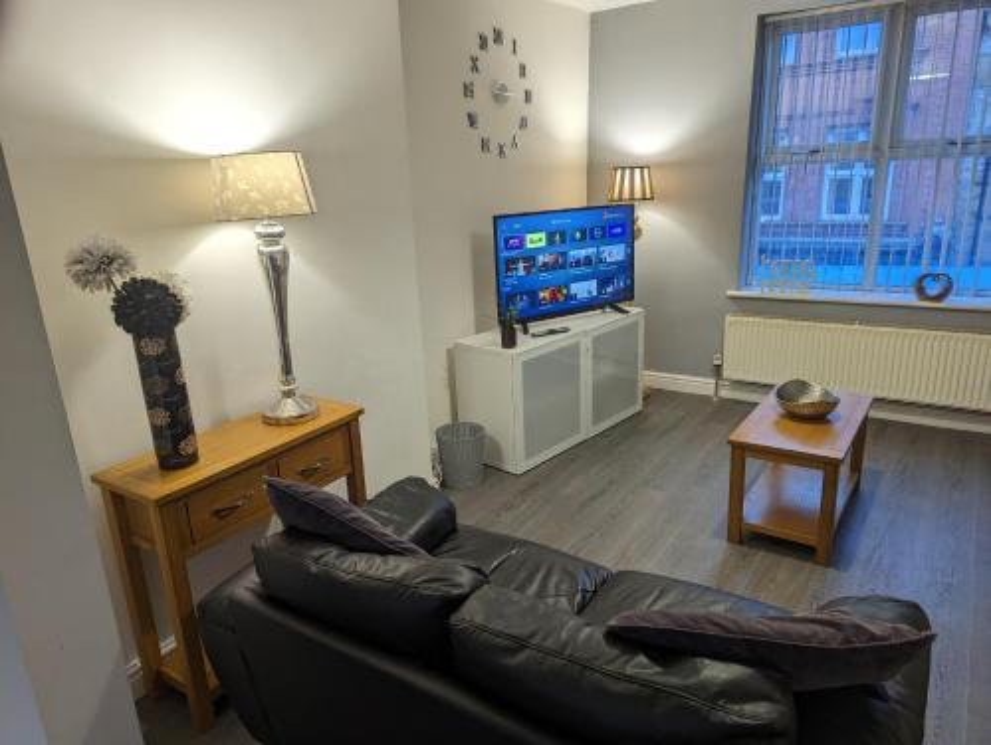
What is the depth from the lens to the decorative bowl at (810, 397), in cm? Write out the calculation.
Edge pixels: (774, 391), (837, 405)
True size across the view ≈ 28.8 cm
Apparent size = √((837 - 774)² + (405 - 391)²) = 65 px
Focal length ≈ 680 px
Depth = focal length × true size / apparent size = 680 × 28.8 / 65 = 301.3 cm
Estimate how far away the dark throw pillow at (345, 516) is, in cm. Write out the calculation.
Edge pixels: (269, 499), (425, 553)
True size across the view ≈ 38.1 cm
Apparent size = √((425 - 269)² + (553 - 499)²) = 165 px
Depth = focal length × true size / apparent size = 680 × 38.1 / 165 = 157.0 cm
